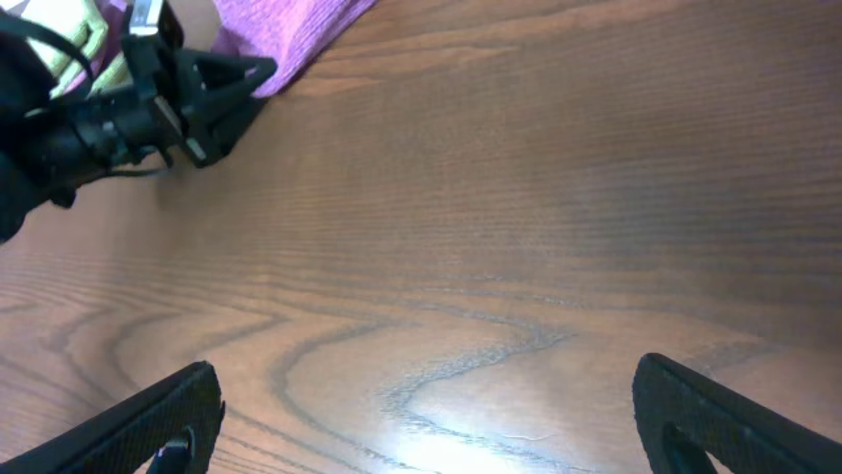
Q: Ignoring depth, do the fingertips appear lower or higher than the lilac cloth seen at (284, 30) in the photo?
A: In the photo, the fingertips appear lower than the lilac cloth seen at (284, 30).
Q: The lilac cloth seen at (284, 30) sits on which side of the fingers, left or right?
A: Compared with the jaws, the lilac cloth seen at (284, 30) is off to the left.
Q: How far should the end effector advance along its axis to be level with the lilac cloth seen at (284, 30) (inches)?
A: Looking down the gripper's axis, the fingertips are behind the lilac cloth seen at (284, 30) by 13.1 inches.
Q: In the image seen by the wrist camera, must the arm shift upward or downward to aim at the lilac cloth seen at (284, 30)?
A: In this camera frame, the fingers aim at the lilac cloth seen at (284, 30) once they move up.
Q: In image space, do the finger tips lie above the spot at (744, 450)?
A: Yes.
